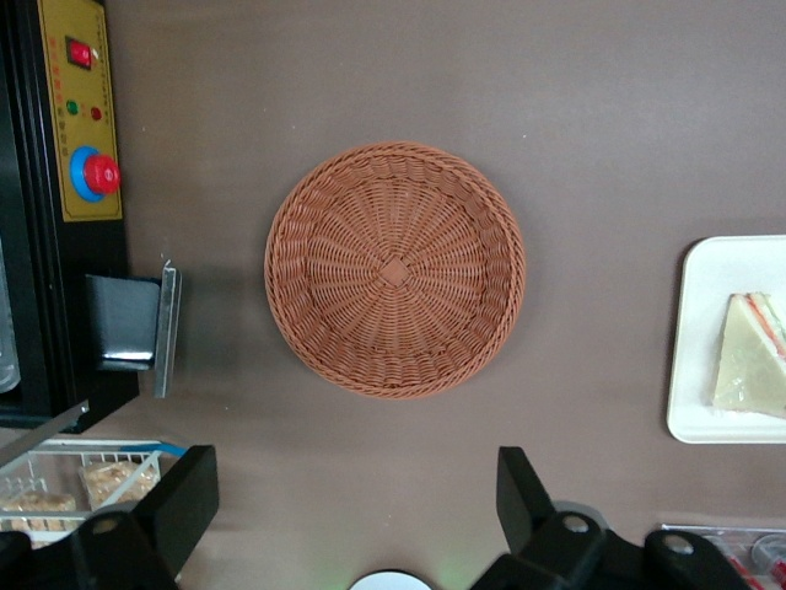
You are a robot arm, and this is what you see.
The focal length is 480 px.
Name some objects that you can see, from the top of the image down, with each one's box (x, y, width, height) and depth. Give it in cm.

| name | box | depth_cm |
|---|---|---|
| black machine | [0, 0, 179, 431] | 51.3 |
| round brown wicker basket | [265, 143, 261, 255] | 57.2 |
| white rectangular plate | [667, 236, 119, 208] | 56.2 |
| clear plastic container | [0, 242, 20, 151] | 49.8 |
| wrapped sandwich | [712, 293, 74, 125] | 57.5 |
| white wire basket | [0, 438, 174, 109] | 67.3 |
| packaged bread | [80, 461, 78, 49] | 66.2 |
| packaged bread | [0, 490, 77, 42] | 64.1 |

